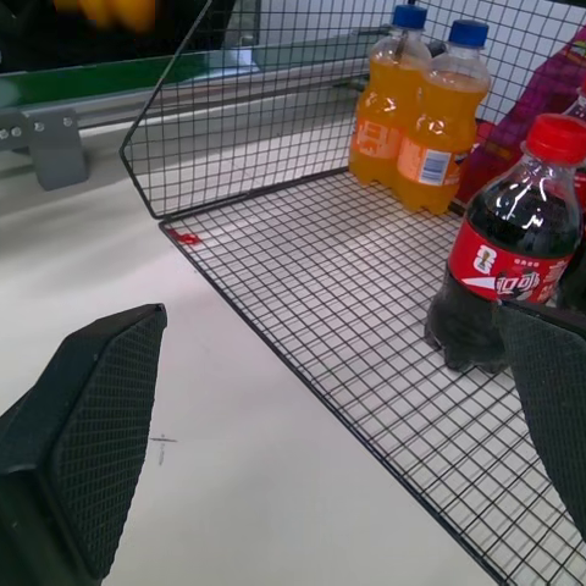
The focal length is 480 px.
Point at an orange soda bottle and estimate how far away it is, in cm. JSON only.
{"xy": [440, 141], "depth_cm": 40.6}
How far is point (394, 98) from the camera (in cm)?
43.3
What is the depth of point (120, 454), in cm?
7.5
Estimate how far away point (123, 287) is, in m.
0.34
